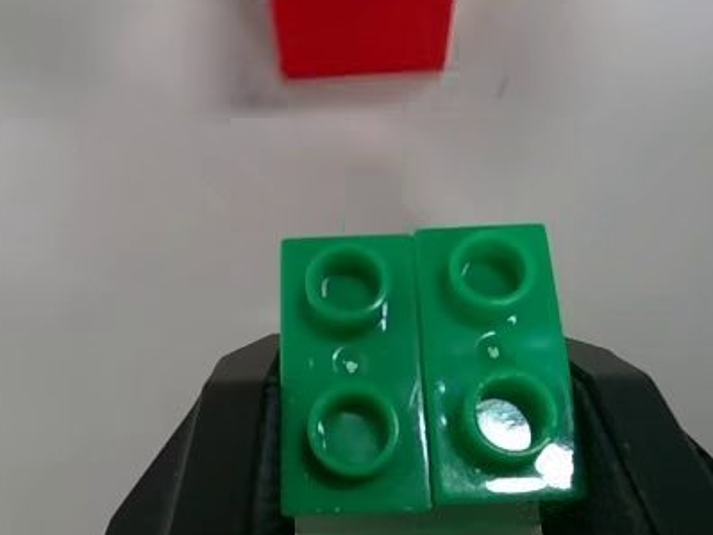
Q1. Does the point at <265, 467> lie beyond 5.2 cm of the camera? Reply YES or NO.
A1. YES

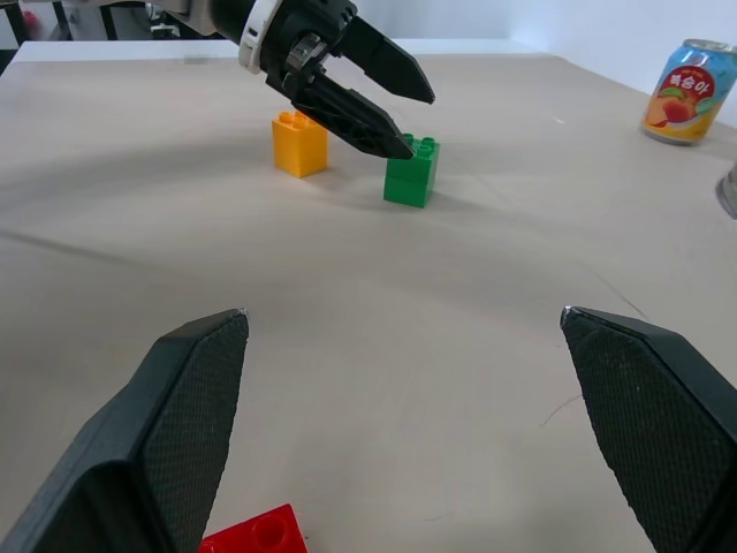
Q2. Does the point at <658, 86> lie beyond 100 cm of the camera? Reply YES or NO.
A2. NO

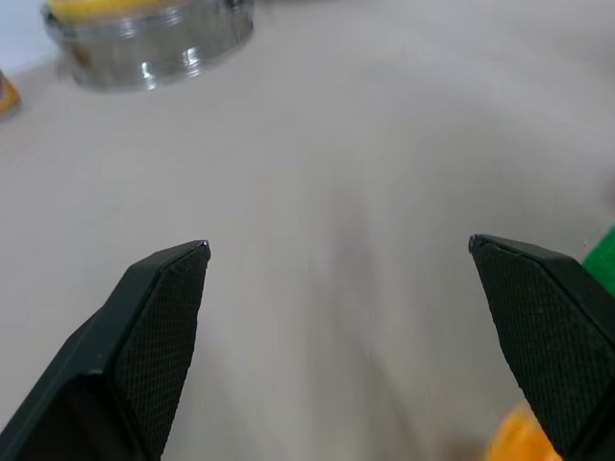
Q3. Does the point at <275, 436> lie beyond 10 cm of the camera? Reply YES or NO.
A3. YES

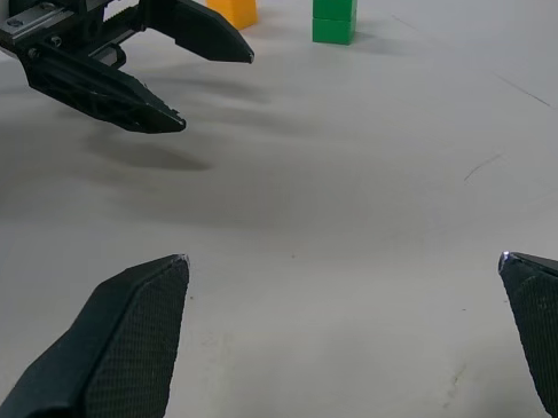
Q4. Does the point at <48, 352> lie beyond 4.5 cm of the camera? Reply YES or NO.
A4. YES

